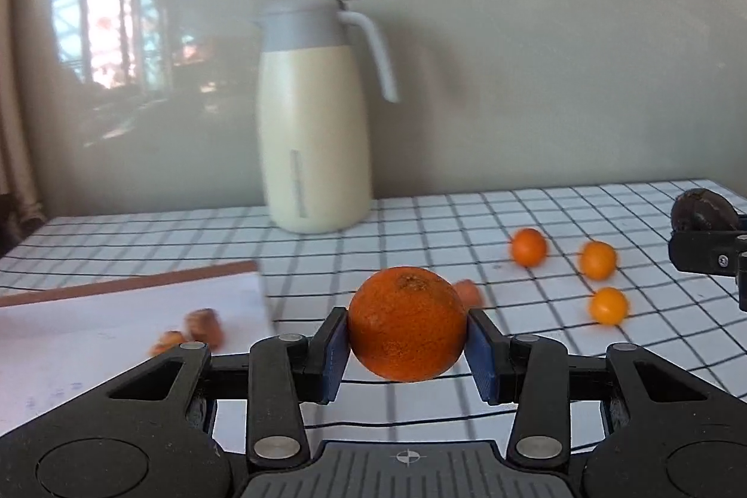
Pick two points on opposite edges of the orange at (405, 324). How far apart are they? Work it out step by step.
Physical size ≈ 3.8 cm
Opposite edges: (347, 309), (465, 340)
Size in the image = √((465 − 347)² + (340 − 309)²) = 122 px
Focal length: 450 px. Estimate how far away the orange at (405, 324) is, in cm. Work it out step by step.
Distance = focal length × physical size / size in the image = 450 × 3.8 / 122 = 14.0 cm
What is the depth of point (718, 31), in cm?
60.8
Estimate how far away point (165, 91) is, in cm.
59.4
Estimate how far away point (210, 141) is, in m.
0.627
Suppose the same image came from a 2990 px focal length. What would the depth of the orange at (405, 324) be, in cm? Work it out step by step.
Distance = focal length × physical size / size in the image = 2990 × 3.8 / 122 = 93.1 cm
